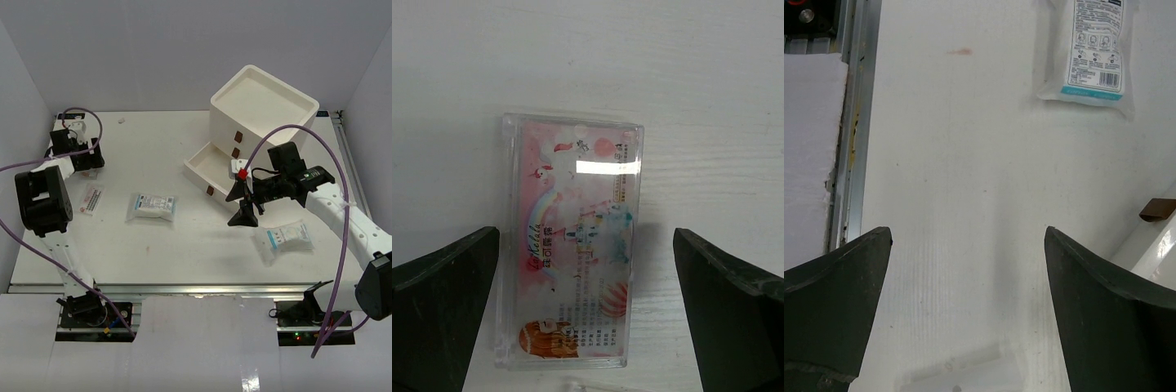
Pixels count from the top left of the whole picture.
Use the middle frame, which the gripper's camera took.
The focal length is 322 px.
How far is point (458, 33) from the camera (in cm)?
14.3
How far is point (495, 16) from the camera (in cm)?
14.5
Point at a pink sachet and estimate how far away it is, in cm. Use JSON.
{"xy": [572, 253], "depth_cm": 14.8}
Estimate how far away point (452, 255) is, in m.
0.106
